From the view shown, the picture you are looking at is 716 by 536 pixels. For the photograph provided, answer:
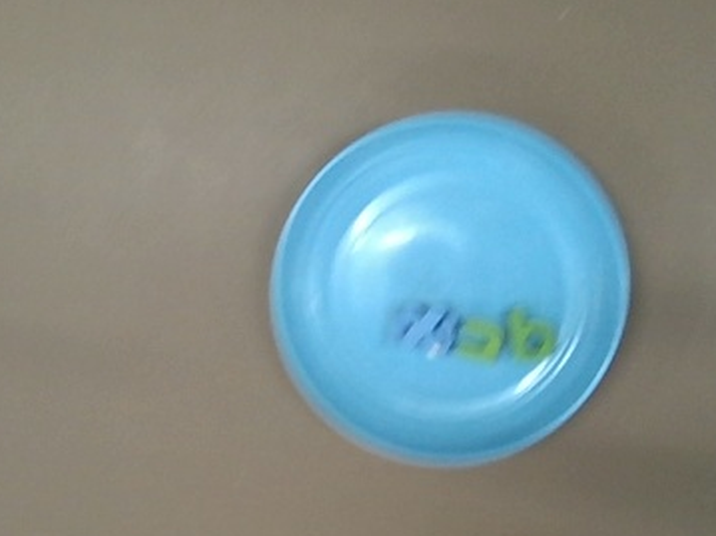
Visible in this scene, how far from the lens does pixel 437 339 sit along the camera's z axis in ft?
1.519

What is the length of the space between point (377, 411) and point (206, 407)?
115 mm

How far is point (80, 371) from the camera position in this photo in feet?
1.661

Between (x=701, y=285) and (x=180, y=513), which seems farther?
(x=180, y=513)

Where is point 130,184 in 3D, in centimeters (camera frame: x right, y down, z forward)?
(-14.7, -5.3, 49.5)

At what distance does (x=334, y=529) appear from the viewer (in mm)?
488

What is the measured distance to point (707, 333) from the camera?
0.452 m

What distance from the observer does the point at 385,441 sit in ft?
1.502

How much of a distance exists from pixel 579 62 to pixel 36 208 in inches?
13.69

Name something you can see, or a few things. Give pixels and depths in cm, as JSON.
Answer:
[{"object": "blue plate", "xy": [352, 200], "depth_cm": 46.5}]

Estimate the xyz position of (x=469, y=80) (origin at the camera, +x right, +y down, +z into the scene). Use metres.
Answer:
(0.063, -0.107, 0.464)

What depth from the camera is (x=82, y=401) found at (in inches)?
19.97

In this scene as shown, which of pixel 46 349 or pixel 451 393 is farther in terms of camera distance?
pixel 46 349

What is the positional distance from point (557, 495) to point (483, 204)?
0.594ft

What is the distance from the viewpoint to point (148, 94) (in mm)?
490

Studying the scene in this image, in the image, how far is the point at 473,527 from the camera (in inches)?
18.70

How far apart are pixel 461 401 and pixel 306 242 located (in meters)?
0.133

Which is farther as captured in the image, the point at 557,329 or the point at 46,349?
the point at 46,349
